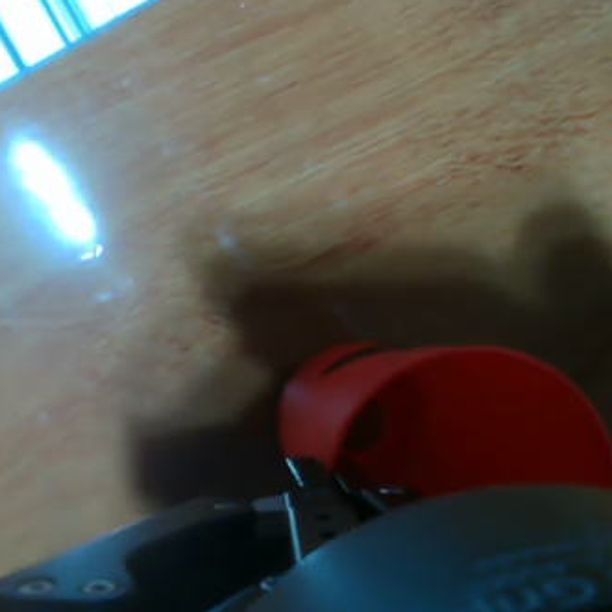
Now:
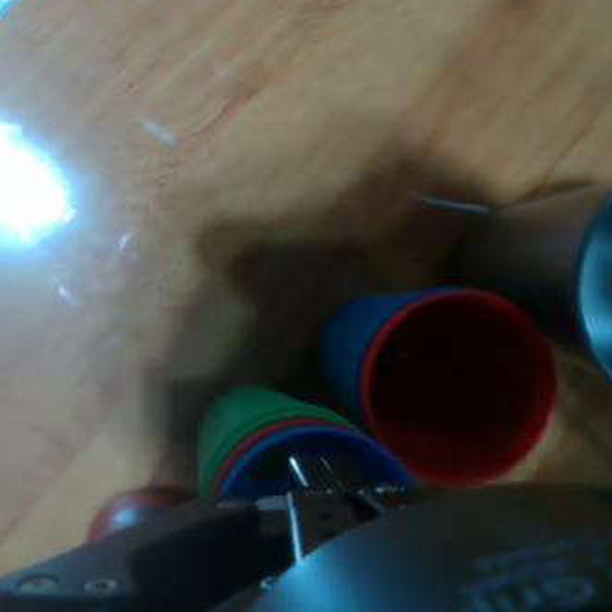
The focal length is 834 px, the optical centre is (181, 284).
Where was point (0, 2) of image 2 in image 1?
[82, 31]
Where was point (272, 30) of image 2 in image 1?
[416, 172]
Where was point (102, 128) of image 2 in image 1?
[160, 226]
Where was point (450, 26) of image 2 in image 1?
out of view
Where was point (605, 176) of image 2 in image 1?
out of view
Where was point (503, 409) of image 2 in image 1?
out of view
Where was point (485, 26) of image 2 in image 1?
out of view
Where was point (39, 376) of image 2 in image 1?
out of view
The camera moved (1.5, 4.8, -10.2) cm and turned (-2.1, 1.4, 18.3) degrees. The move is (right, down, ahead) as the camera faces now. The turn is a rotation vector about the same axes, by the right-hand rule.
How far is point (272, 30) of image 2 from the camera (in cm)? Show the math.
Match in image 1: (416, 172)
Lens distortion: small
Corrected for the turn = (416, 172) rotated by (2.1, -1.4, -18.3) degrees = (344, 77)
Disparity in x = 344 - 272 = 72 px
Pixels from centre = 344 - 181 = 163 px
Depth = (focal length * move right - pixels from centre * move ahead) / disparity = (834 * 1.5 - 163 * (-10.2)) / 72 = (1251 - (-1662.6)) / 72 = 2913.6 / 72 = 40.5 cm
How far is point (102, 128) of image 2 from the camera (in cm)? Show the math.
Match in image 1: (160, 226)
Lens distortion: small
Corrected for the turn = (160, 226) rotated by (2.1, -1.4, -18.3) degrees = (118, 208)
Disparity in y = 208 - 128 = 80 px
Pixels from centre = 208 - 284 = -76 px
Depth = (focal length * move down - pixels from centre * move ahead) / disparity = (834 * 4.8 - (-76) * (-10.2)) / 80 = (4003.2 - 775.2) / 80 = 3228 / 80 = 40.4 cm
